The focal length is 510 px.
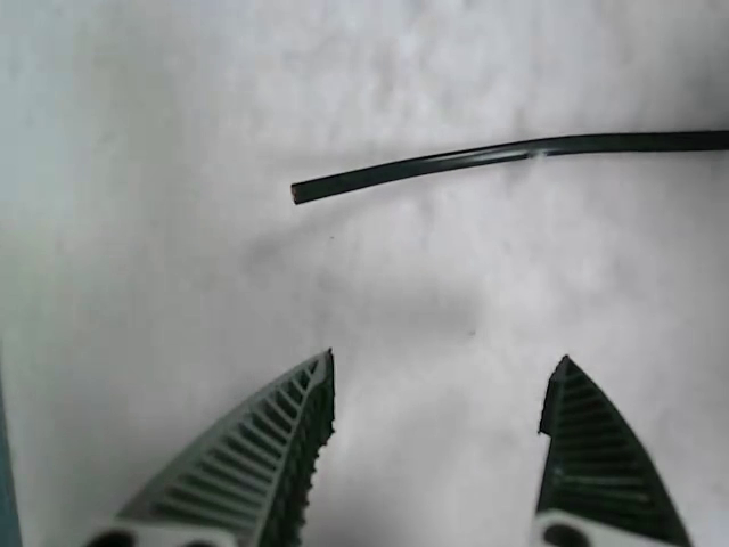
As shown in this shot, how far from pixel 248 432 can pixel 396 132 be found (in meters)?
0.097

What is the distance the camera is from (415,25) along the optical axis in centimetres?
15.3

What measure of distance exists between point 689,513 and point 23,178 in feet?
0.752

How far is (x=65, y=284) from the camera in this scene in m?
0.173

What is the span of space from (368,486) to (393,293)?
0.058 m

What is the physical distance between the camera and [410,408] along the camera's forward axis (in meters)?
0.152

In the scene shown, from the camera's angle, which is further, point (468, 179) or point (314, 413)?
point (468, 179)

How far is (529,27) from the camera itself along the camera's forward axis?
0.147 metres

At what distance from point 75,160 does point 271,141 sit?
0.068m

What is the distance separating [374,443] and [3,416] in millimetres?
129

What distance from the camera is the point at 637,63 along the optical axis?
14.2 centimetres

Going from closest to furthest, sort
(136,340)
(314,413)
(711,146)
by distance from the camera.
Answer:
(314,413)
(711,146)
(136,340)

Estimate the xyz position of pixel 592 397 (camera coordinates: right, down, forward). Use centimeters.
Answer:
(4.6, 2.5, 10.4)

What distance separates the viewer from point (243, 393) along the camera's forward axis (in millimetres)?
162

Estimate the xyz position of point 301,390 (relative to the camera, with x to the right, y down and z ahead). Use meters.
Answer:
(-0.013, 0.024, 0.109)

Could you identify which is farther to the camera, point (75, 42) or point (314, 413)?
point (75, 42)

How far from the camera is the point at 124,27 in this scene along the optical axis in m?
0.169

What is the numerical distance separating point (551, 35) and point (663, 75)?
0.032m

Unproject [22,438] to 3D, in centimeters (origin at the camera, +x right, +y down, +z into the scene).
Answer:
(-11.7, 5.6, 17.6)

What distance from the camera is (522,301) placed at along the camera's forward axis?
0.147 m

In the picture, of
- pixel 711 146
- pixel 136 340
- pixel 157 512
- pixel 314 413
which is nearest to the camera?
pixel 157 512

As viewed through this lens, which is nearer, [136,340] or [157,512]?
[157,512]

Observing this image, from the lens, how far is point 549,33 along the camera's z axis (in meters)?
0.146
